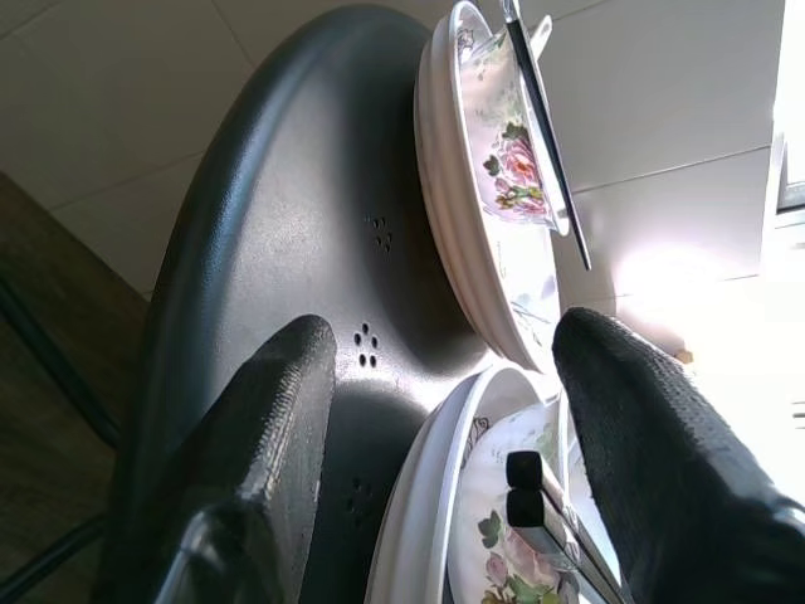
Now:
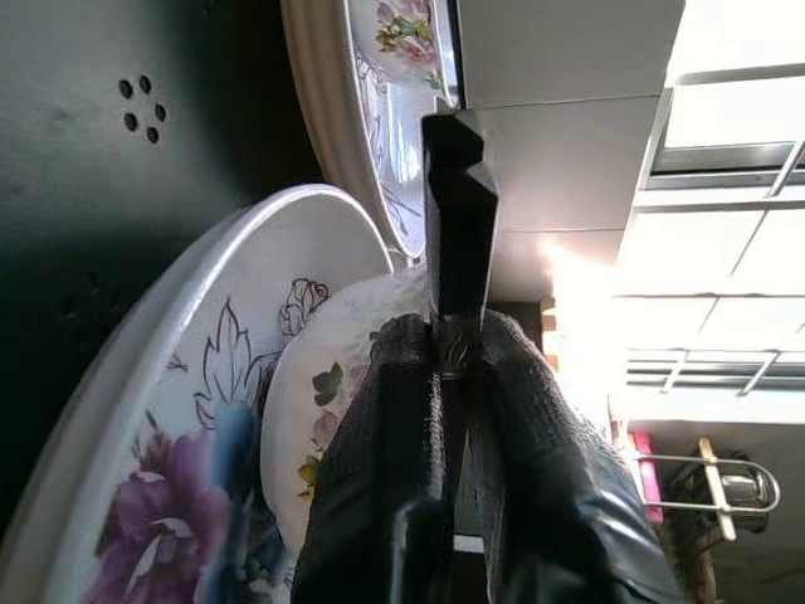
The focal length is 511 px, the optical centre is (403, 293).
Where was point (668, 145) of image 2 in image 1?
[791, 181]
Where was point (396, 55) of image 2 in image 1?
[514, 211]
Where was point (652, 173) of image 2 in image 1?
[778, 211]
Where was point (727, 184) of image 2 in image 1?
out of view
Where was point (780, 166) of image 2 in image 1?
out of view
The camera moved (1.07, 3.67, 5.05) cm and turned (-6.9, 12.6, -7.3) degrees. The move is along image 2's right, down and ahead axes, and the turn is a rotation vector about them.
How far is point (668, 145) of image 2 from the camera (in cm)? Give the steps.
Same point in image 1: (791, 181)
Lens distortion: small
Corrected for the turn = (791, 181) rotated by (6.9, -12.6, 7.3) degrees = (657, 173)
Shift in y = 173 − 145 = 28 px
Pixels from centre = 173 − 293 = -120 px
Depth = (focal length × move down − pixels from centre × move ahead) ÷ shift = (511 × 3.67 − (-120) × 5.05) ÷ 28 = (1875.37 − (-606)) ÷ 28 = 2481.37 ÷ 28 = 88.6 cm
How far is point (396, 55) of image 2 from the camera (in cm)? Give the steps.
Same point in image 1: (514, 211)
Lens distortion: small
Corrected for the turn = (514, 211) rotated by (6.9, -12.6, 7.3) degrees = (415, 157)
Shift in y = 157 − 55 = 102 px
Pixels from centre = 157 − 293 = -136 px
Depth = (focal length × move down − pixels from centre × move ahead) ÷ shift = (511 × 3.67 − (-136) × 5.05) ÷ 102 = (1875.37 − (-686.8)) ÷ 102 = 2562.17 ÷ 102 = 25.1 cm
